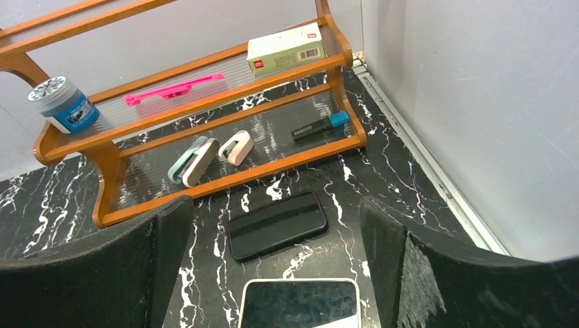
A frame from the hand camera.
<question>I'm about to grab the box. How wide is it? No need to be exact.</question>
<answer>around 6 cm</answer>
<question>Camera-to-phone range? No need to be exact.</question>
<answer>around 37 cm</answer>
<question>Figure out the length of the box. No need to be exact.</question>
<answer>around 11 cm</answer>
